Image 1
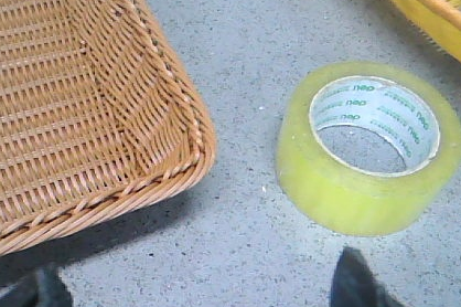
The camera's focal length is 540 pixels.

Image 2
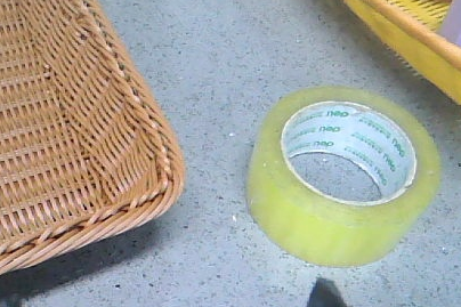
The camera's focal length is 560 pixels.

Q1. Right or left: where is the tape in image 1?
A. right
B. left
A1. A. right

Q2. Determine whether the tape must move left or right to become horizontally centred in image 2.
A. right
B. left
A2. B. left

